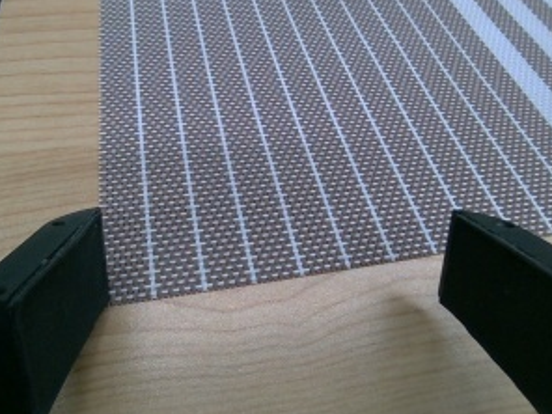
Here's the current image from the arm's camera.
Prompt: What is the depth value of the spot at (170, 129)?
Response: 130 mm or so.

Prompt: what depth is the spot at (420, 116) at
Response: I'd estimate 146 mm.

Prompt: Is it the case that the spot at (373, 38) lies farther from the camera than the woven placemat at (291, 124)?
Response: yes

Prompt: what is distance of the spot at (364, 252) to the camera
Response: I'd say 115 mm.

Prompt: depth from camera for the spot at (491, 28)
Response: About 178 mm.

